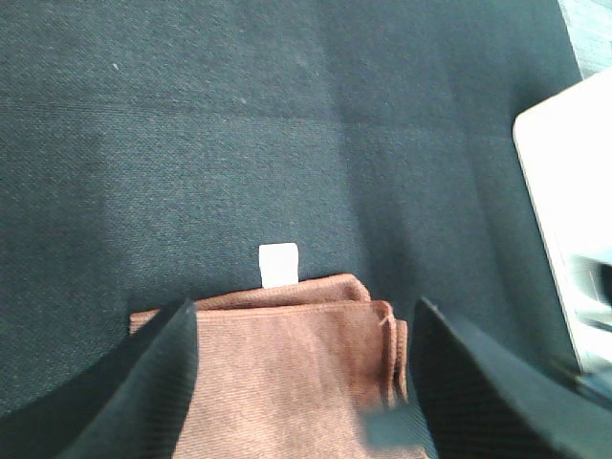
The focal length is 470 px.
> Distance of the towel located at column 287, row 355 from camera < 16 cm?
No
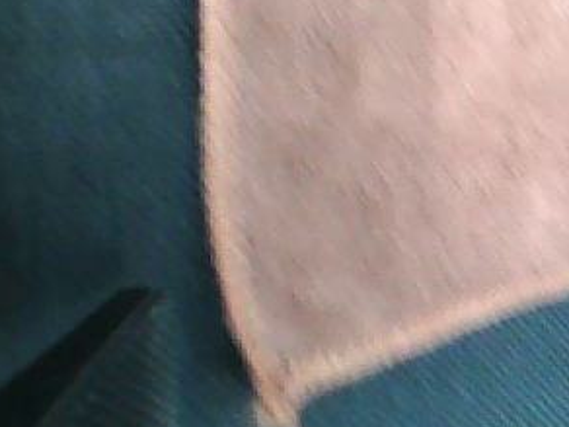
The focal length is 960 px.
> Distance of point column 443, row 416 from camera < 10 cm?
No
